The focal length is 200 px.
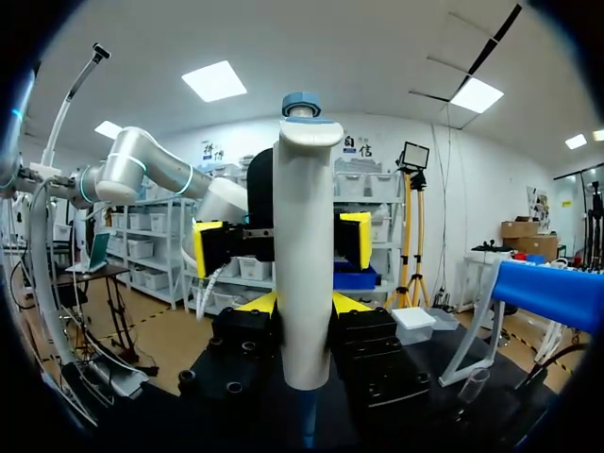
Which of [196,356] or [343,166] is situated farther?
[343,166]

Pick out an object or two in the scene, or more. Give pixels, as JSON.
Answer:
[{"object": "upright pipette", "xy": [304, 237]}]

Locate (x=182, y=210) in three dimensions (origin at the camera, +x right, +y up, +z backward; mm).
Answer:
(-1421, 111, -1974)

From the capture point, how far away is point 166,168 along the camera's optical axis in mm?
437

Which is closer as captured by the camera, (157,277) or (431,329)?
(431,329)

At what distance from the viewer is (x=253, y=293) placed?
204.1cm

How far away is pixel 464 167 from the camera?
2.16m

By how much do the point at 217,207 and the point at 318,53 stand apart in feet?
6.02

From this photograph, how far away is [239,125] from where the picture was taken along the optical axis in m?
2.54

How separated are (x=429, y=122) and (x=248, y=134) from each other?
263.2cm

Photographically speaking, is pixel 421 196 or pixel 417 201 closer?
pixel 421 196

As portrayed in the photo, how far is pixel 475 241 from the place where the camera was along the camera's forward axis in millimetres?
2090

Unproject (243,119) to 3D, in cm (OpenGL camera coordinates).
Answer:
(-92.4, 147.8, -254.2)

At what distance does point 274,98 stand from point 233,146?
88.4 cm

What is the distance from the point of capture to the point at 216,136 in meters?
2.57

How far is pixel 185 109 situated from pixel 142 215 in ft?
5.37

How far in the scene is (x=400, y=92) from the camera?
1.75m

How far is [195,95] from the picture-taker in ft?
6.01
